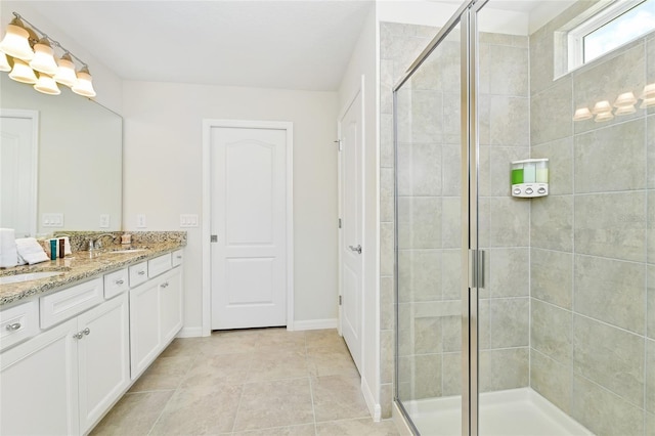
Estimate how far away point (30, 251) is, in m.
1.58
